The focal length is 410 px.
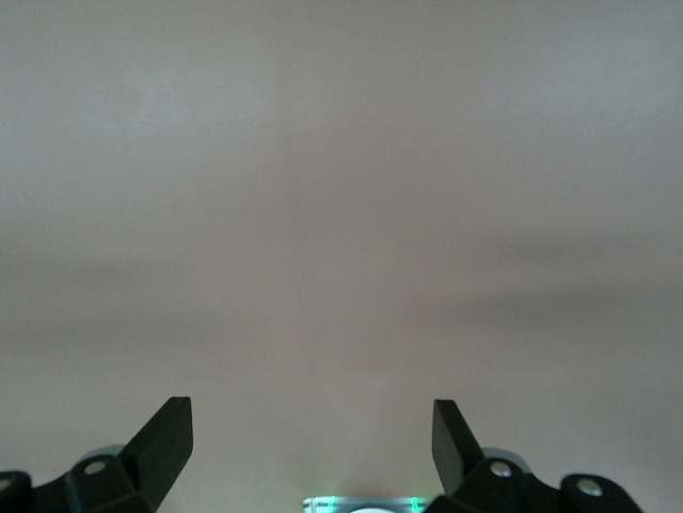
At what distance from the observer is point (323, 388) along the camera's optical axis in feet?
1.973

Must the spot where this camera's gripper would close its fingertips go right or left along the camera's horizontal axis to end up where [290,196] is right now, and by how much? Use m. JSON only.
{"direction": "left", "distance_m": 0.058}

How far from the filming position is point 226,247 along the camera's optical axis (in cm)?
55.9

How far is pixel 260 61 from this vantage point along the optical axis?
0.496 meters

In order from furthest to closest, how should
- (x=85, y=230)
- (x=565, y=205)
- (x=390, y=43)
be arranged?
1. (x=85, y=230)
2. (x=565, y=205)
3. (x=390, y=43)

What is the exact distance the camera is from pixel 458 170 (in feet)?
1.688

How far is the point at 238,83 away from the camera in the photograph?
1.653 feet

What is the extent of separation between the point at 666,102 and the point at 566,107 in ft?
0.373

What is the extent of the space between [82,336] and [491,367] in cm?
59.4

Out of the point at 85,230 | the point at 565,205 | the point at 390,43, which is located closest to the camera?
the point at 390,43

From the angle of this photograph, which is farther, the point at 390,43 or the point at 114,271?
the point at 114,271

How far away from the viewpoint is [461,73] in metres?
0.486

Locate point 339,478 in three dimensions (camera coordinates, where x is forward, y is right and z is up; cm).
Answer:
(63.7, -0.7, -34.1)

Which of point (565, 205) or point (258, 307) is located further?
point (258, 307)

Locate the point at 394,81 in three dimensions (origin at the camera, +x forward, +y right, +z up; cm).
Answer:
(49.3, 6.0, 21.1)

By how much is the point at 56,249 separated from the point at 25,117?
0.176 meters

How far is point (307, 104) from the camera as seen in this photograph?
50.5 centimetres

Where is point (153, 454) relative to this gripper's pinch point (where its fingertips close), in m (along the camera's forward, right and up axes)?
(-0.045, -0.045, 0.003)

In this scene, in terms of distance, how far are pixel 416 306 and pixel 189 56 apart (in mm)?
428

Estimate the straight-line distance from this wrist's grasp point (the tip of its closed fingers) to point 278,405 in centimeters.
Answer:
48.5

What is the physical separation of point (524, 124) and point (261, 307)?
0.412 meters

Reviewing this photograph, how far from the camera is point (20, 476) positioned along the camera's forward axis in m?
0.109

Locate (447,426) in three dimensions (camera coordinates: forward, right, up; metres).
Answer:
(0.128, 0.032, -0.052)

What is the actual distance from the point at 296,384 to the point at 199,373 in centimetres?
14.5

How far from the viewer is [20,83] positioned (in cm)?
51.9

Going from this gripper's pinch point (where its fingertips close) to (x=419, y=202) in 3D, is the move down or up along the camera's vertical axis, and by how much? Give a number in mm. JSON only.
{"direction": "up", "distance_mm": 131}
